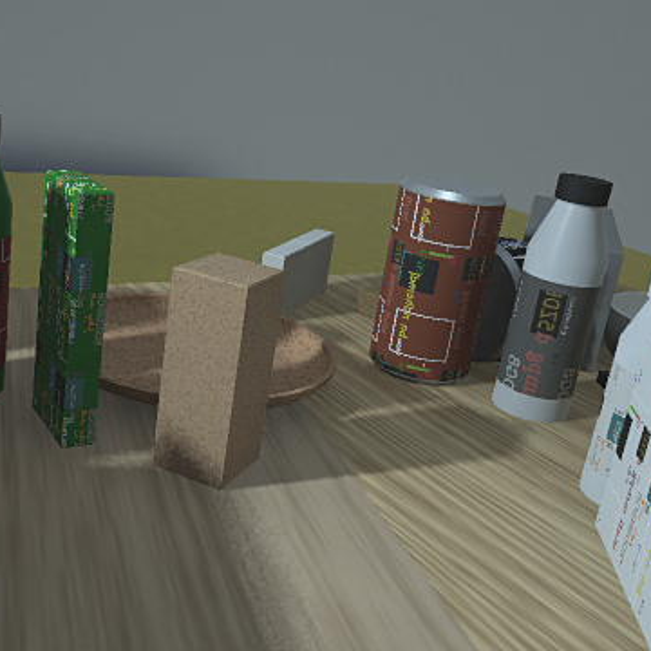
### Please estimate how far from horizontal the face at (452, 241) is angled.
90 degrees

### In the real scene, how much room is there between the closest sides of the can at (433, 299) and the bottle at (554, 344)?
21 millimetres

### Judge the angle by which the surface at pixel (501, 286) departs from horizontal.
90 degrees

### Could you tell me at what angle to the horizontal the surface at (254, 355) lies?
90 degrees

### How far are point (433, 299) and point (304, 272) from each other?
148 millimetres

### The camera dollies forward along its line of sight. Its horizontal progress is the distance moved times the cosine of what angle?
18 degrees

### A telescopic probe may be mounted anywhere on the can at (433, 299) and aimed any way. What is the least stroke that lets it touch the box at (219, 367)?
155 millimetres

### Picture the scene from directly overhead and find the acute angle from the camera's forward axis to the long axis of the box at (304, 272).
17 degrees

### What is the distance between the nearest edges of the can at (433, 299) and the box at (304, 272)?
75 millimetres

